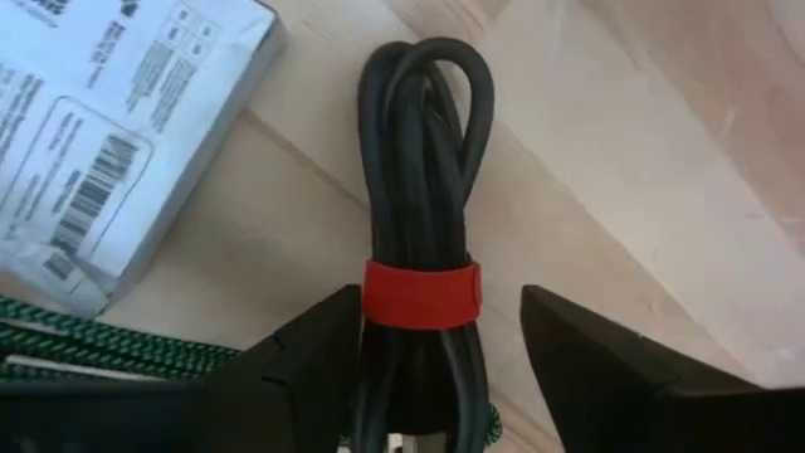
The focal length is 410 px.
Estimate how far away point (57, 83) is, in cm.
8.6
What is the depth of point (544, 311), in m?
0.091
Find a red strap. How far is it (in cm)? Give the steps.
Position in the image: (424, 296)
Opposite edges: (362, 294), (480, 297)
Span in the image = √((480 − 362)² + (297 − 294)²) = 118 px
Physical span ≈ 2.9 cm
Depth = focal length × physical span ÷ span in the image = 410 × 2.9 ÷ 118 = 10.1 cm
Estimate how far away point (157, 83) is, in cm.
8.9
